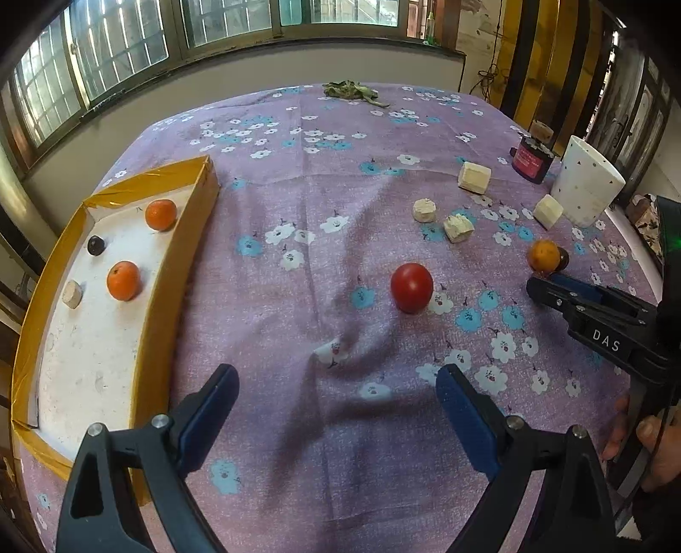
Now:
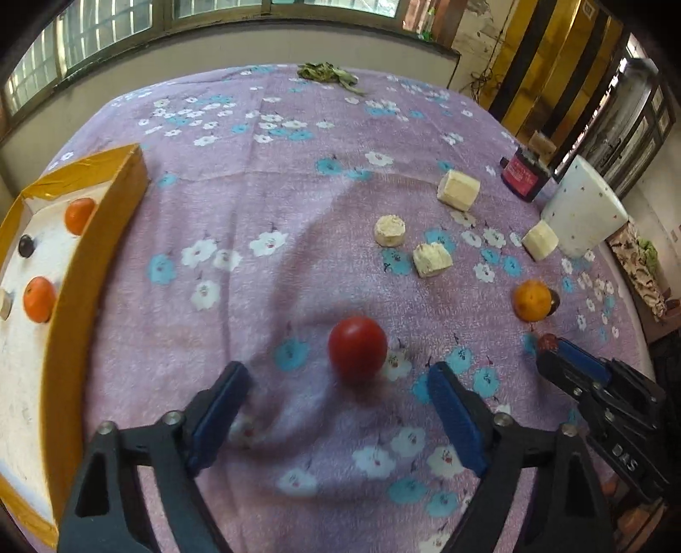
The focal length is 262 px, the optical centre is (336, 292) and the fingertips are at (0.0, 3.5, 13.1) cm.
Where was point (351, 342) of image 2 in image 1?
[407, 278]
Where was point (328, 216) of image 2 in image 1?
[377, 203]
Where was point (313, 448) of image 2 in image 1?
[384, 365]
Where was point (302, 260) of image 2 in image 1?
[363, 234]
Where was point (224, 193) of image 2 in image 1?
[290, 192]
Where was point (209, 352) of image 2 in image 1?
[298, 300]
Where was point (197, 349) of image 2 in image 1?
[287, 299]
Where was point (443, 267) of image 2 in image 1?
[467, 231]
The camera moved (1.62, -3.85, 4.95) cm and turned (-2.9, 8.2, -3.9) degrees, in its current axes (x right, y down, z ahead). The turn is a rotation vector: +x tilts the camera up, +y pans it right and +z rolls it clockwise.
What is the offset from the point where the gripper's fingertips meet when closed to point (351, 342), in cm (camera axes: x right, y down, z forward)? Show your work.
Same point in image 1: (407, 278)
Lens distortion: small
With the camera's turn undone = (407, 278) rotated by (2.9, -8.2, 3.9) degrees = (369, 269)
Parallax in y = 269 − 342 = -73 px
Pixels from centre = 269 − 292 = -23 px
Depth = (focal length × move down − pixels from centre × move ahead) ÷ parallax = (262 × (-3.85) − (-23) × 4.95) ÷ (-73) = (-1008.7 − (-113.85)) ÷ (-73) = -894.85 ÷ (-73) = 12.3 cm
Right of the camera = (x − centre x) × depth ÷ focal length = (351 − 336) × 12.3 ÷ 262 = 0.7 cm
Down from the camera = (y − centre y) × depth ÷ focal length = (342 − 292) × 12.3 ÷ 262 = 2.3 cm
Offset = (right, down, depth) − fingertips = (0.7, 2.3, 12.3) − (0.0, 3.5, 13.1) = (0.7, -1.2, -0.8) cm
Is that point where the fingertips would close? maybe
